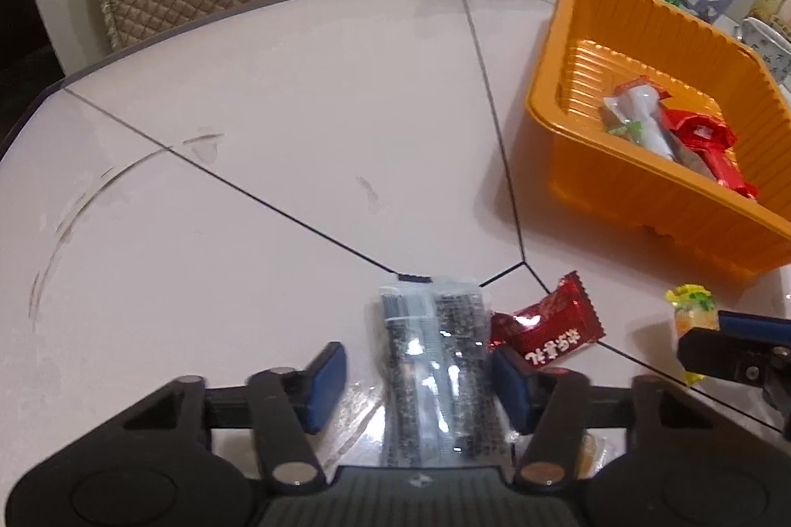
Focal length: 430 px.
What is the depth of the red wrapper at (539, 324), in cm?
18.6
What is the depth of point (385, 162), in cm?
23.5
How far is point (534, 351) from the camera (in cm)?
16.8
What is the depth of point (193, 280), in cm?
18.5
